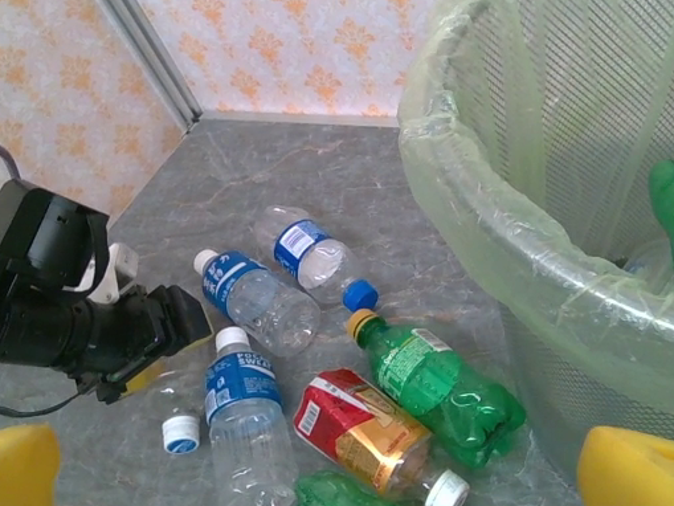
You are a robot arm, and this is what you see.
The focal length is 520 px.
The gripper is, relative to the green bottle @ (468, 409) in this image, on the left.
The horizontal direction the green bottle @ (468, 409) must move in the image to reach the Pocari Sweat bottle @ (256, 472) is left.
